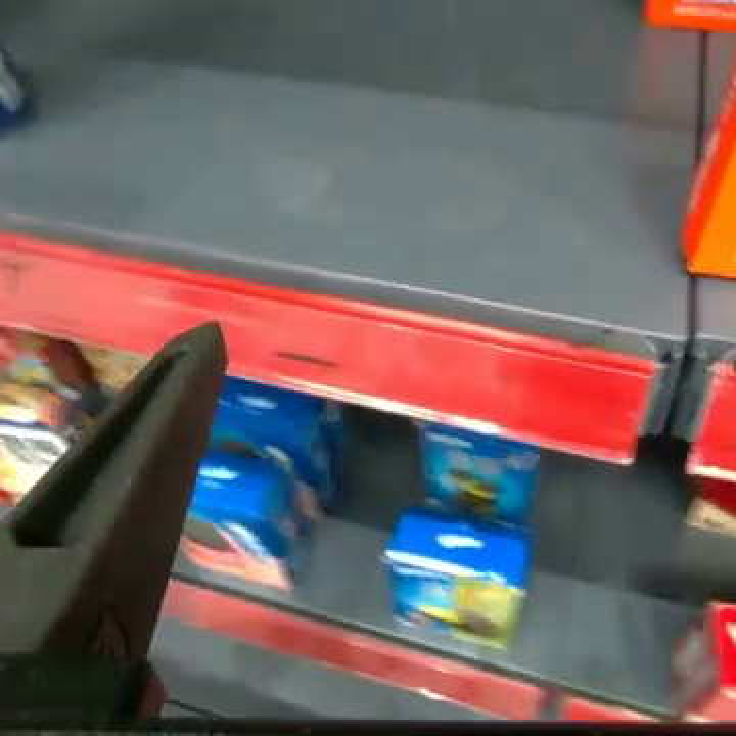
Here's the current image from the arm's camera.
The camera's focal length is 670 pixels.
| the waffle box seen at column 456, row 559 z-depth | 47.4 cm |
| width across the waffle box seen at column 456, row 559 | 9.9 cm |
